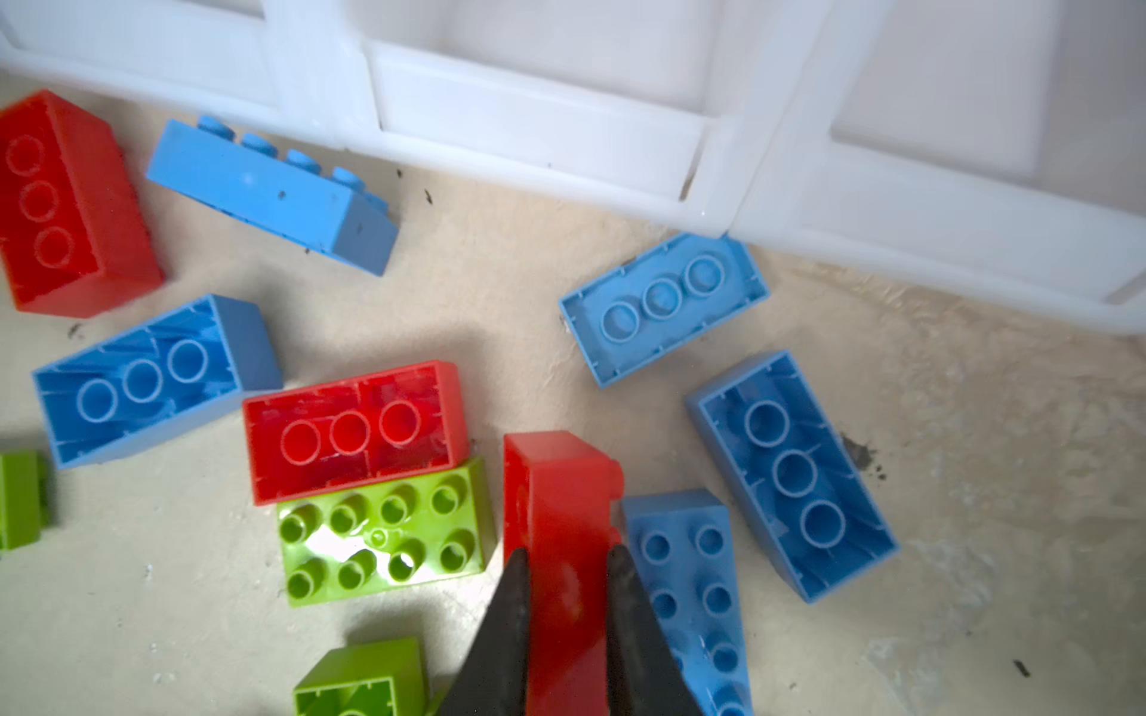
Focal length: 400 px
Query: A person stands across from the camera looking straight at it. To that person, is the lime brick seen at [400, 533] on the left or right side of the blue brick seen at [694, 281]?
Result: right
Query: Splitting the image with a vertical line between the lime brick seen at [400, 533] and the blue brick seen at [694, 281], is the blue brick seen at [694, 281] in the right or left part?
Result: right
